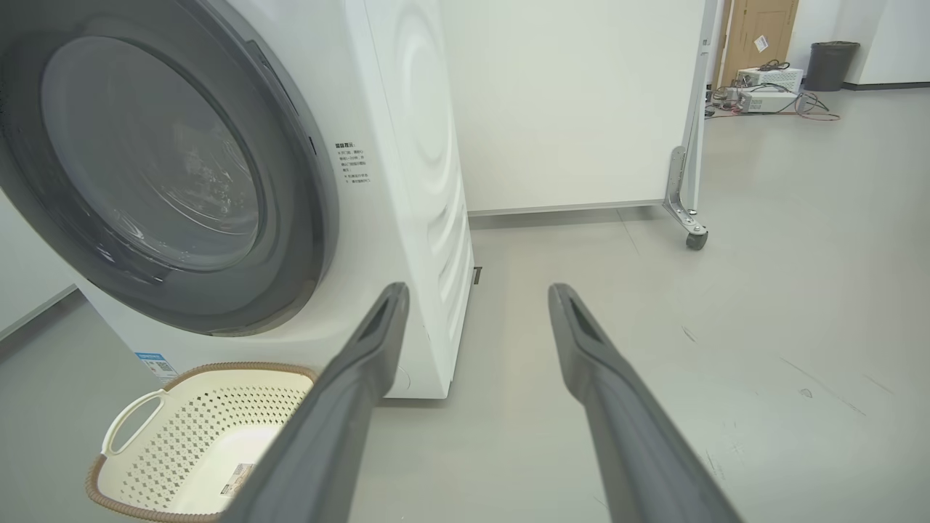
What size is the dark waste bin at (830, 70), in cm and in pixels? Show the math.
Actual size ≈ 26.8 cm
Opposite edges: (827, 90), (836, 41)
Size in pixels = √((836 - 827)² + (90 - 41)²) = 50 px
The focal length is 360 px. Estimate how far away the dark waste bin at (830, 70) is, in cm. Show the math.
Depth = focal length × actual size / size in pixels = 360 × 26.8 / 50 = 193.0 cm
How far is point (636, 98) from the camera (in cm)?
89.3
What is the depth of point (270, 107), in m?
0.344
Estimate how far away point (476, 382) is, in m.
0.691
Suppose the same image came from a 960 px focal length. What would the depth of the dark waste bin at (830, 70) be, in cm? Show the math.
Depth = focal length × actual size / size in pixels = 960 × 26.8 / 50 = 514.6 cm
